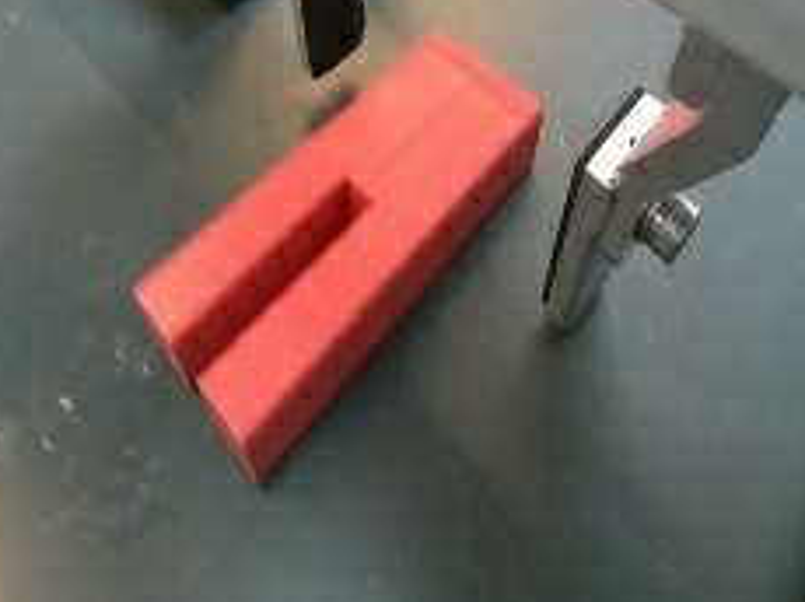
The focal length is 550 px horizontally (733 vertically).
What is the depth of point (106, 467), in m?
0.11
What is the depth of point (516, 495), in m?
0.11
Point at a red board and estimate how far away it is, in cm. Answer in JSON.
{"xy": [435, 141], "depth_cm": 14.1}
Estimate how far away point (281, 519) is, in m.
0.11
